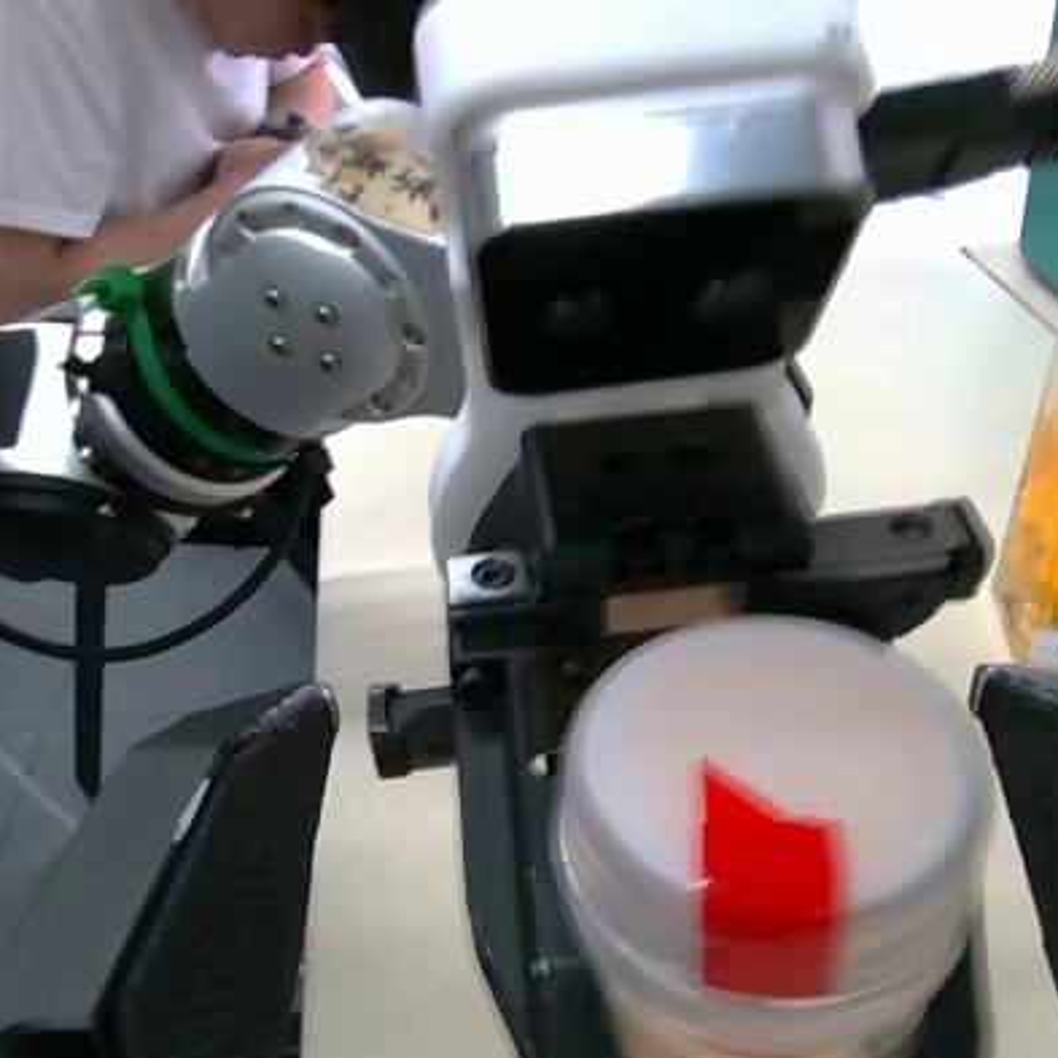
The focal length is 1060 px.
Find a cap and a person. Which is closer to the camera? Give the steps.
Cap: pixel (773, 811), depth ≈ 8.7 cm
Person: pixel (103, 111), depth ≈ 84.4 cm
Depths: 8.7 < 84.4
Closer to the camera: cap
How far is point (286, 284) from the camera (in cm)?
22.7
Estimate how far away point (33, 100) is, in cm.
81.4
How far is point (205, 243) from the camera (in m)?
0.235
